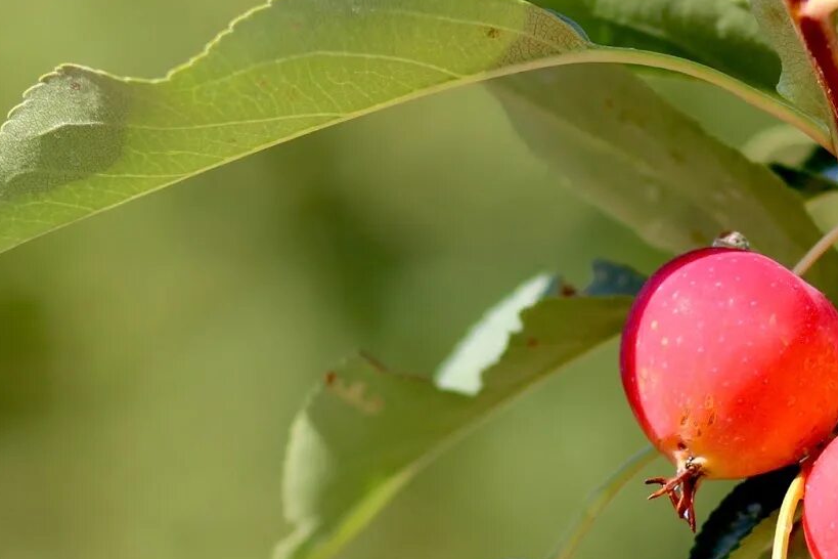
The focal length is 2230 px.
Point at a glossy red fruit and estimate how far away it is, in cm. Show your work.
Pixel: (734, 369)
Endpoints: (694, 523), (750, 254)
Apparent span = √((750 - 694)² + (523 - 254)²) = 275 px
True span ≈ 3.2 cm
Distance = focal length · true span / apparent span = 2230 · 3.2 / 275 = 25.9 cm
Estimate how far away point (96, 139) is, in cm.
24.9
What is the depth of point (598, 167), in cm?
31.6
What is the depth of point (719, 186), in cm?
31.3
